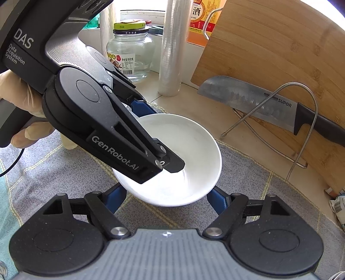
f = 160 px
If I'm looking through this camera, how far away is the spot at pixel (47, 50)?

About 5.8 cm

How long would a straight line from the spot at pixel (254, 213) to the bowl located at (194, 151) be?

About 9.9 cm

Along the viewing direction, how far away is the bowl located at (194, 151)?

About 17.4 cm

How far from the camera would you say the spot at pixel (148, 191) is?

About 13.5 cm

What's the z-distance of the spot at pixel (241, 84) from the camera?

About 21.7 cm

